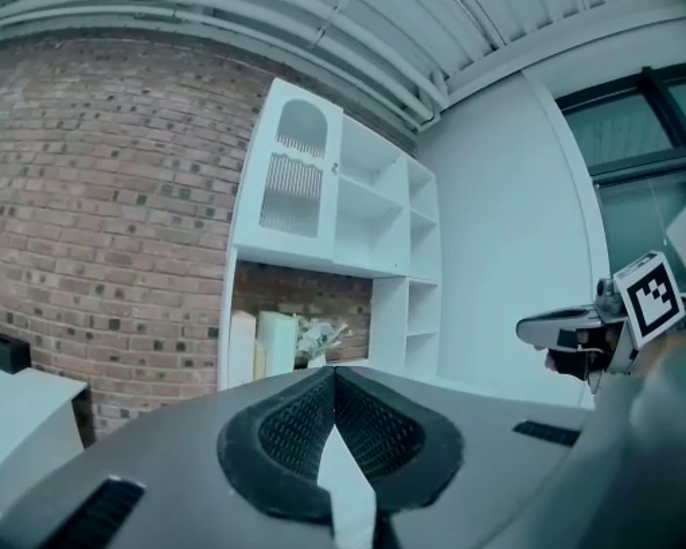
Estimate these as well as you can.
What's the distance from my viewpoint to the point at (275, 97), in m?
Estimated at 0.536 metres.
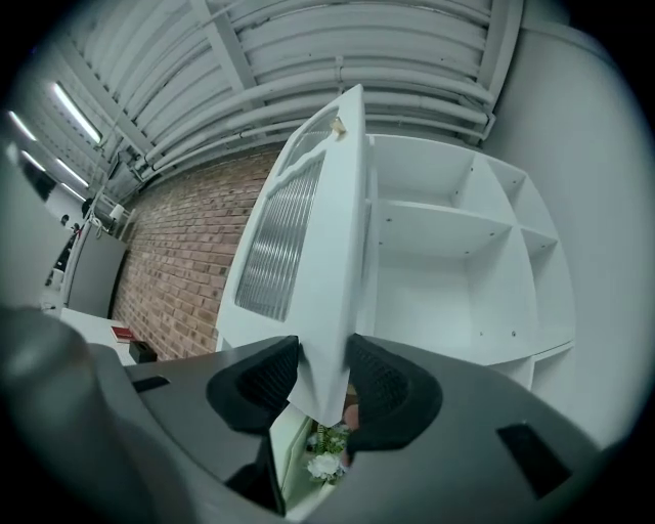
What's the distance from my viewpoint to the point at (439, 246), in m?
Estimated at 0.430 metres.
